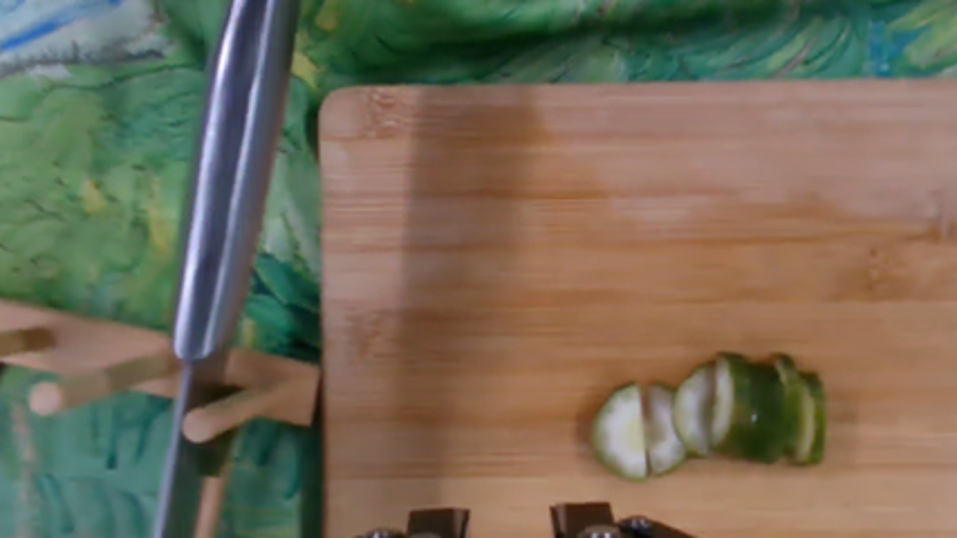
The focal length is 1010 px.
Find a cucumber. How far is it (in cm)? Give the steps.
Position in the image: (619, 436)
Opposite edges: (619, 388), (619, 476)
Size in the image = 476 − 388 = 88 px
Physical size ≈ 3.0 cm
Depth = focal length × physical size / size in the image = 1010 × 3.0 / 88 = 34.4 cm
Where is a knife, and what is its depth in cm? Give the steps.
Position in the image: (252, 59)
Opposite edges: (178, 292), (242, 302)
Size in the image = √((242 − 178)² + (302 − 292)²) = 65 px
Physical size ≈ 1.8 cm
Depth = focal length × physical size / size in the image = 1010 × 1.8 / 65 = 28.0 cm
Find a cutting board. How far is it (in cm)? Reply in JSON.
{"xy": [953, 238], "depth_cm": 35.6}
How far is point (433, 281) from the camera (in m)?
0.36
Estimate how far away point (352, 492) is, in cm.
35.9
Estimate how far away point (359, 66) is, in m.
0.37
